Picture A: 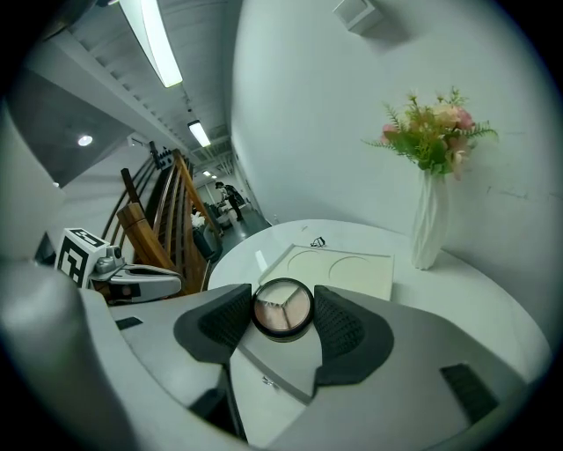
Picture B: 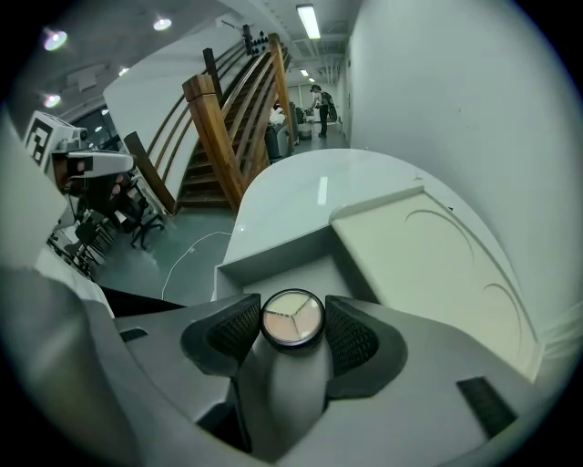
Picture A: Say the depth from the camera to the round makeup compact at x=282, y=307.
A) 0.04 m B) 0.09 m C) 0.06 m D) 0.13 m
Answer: B)
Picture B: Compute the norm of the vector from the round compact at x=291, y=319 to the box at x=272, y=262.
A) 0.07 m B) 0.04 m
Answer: A)
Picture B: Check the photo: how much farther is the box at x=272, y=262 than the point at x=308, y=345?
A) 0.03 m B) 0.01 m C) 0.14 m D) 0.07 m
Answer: D)
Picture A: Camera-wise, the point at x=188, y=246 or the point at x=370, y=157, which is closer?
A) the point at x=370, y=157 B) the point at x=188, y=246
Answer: A)
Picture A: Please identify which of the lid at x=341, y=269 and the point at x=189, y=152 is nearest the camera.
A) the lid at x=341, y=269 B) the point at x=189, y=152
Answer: A)
